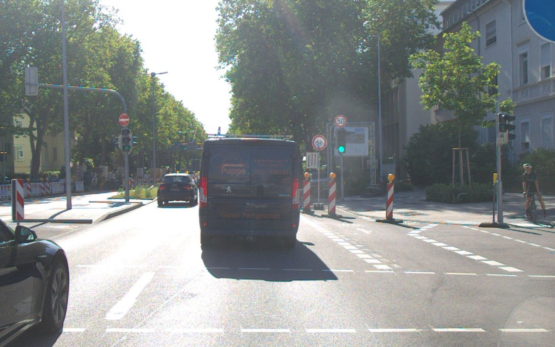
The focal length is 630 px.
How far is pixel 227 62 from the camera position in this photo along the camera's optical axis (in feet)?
188

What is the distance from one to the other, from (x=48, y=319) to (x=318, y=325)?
2695 millimetres

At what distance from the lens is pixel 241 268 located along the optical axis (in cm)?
1026

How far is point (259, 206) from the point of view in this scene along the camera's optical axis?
39.8 ft

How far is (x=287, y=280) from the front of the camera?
9135mm

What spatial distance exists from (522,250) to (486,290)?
16.0 ft

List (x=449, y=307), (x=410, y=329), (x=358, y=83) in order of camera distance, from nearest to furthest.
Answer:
1. (x=410, y=329)
2. (x=449, y=307)
3. (x=358, y=83)

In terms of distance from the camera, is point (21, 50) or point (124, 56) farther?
point (124, 56)

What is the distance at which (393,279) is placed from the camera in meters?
9.43

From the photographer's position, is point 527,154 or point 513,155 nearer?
point 527,154

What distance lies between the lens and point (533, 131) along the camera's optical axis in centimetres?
3665

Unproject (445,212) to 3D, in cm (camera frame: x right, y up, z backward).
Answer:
(601, -134, -2279)

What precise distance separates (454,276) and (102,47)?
5653cm

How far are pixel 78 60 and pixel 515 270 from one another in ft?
170

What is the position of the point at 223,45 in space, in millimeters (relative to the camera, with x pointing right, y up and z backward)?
(-4392, 9975, -51064)

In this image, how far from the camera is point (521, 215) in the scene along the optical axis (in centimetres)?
2088

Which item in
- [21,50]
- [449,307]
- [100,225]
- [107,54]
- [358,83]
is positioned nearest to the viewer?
[449,307]

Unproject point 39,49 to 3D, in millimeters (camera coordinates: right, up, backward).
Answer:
(-19887, 9881, -51440)

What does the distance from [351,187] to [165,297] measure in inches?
1164

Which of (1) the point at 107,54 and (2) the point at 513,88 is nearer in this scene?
(2) the point at 513,88

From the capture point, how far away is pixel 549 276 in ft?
33.3

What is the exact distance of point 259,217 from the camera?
12.1m

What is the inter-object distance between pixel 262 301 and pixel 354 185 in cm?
3061
